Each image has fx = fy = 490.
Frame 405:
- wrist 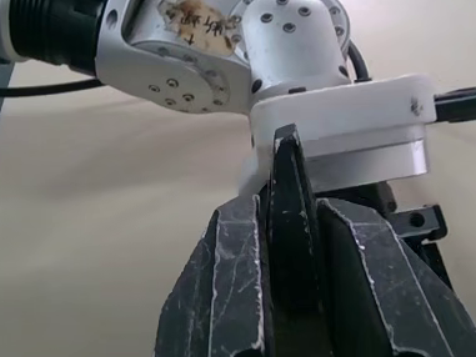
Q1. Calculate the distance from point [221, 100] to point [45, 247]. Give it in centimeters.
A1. 11.3 centimeters

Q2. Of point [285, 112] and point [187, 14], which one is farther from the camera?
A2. point [187, 14]

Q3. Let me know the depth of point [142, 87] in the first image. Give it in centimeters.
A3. 24.6 centimeters

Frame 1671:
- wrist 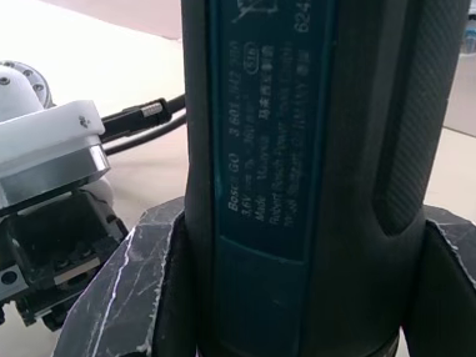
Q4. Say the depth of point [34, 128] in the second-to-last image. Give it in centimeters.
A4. 31.2 centimeters

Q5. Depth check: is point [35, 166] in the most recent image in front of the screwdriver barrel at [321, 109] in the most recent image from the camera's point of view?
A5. no

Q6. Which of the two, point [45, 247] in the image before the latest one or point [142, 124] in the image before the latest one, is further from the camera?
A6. point [142, 124] in the image before the latest one

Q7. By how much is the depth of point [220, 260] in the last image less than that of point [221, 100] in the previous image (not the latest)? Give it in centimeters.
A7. 17.0 centimeters

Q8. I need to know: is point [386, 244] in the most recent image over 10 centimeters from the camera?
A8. no

